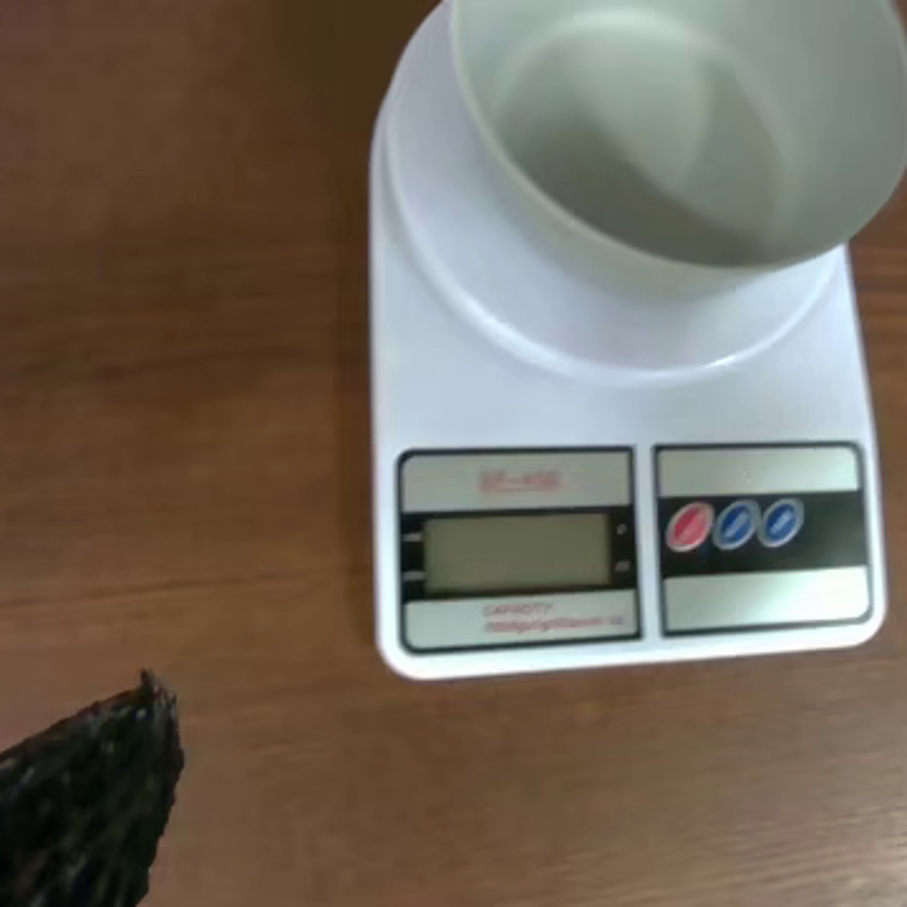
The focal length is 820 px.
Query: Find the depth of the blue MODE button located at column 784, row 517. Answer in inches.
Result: 9.8 in.
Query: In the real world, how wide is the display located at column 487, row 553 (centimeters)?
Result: 2.1 cm.
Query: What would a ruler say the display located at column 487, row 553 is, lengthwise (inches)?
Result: 2.0 in.
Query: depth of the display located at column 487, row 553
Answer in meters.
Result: 0.230 m.
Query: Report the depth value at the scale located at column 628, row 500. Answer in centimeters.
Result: 24.0 cm.
